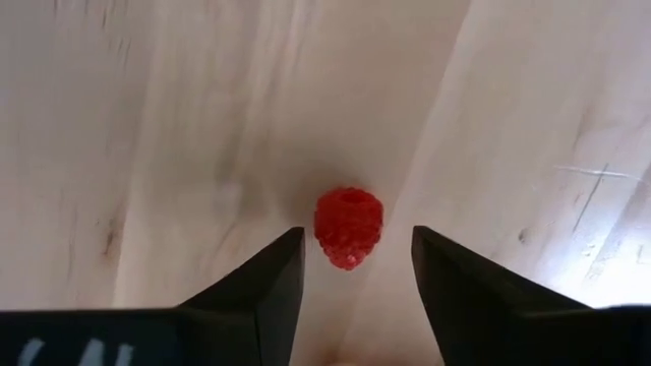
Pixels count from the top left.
The small red raspberry has a width of 23 mm.
Measured from the camera, the small red raspberry is 108 mm away.
